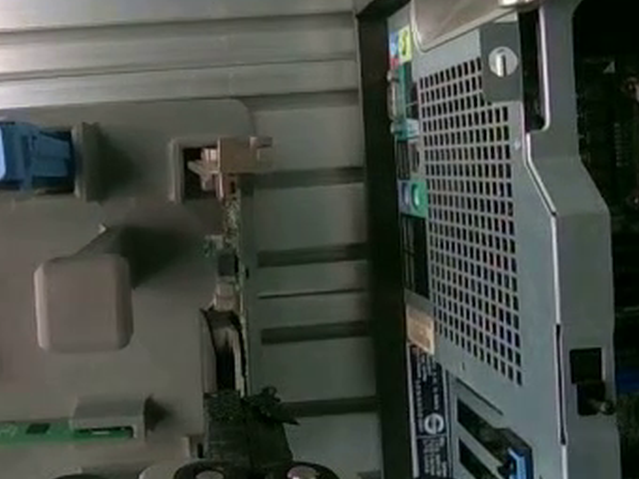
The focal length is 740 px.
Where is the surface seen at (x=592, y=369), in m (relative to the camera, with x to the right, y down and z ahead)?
(0.078, 0.037, 0.230)

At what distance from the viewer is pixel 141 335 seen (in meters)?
0.370

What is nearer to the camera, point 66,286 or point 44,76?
point 66,286

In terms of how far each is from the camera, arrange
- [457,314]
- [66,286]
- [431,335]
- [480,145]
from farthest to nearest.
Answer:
[431,335] > [457,314] > [480,145] > [66,286]

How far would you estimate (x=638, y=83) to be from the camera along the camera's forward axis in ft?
1.261

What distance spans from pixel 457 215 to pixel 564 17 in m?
0.089

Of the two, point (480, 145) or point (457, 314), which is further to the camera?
point (457, 314)

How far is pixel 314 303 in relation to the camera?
38.7 cm

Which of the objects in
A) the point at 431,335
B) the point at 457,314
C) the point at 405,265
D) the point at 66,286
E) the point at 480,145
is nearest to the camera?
the point at 66,286

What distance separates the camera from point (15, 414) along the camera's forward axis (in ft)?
1.180

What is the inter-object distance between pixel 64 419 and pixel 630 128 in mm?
315

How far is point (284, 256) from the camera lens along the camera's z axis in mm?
383

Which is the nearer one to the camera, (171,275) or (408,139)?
(408,139)

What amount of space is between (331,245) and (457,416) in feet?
0.335

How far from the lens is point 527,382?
249 millimetres

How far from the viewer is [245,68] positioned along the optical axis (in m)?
0.369

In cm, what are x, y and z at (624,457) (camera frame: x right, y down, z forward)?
(15.1, 10.9, 40.3)

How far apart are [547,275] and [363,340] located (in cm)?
17.5

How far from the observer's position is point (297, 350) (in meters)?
0.388

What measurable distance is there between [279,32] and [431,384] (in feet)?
0.626

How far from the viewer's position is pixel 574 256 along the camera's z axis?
0.225 meters

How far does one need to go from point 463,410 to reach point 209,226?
150 millimetres

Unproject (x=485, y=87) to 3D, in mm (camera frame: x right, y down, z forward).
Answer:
(50, -46, 232)
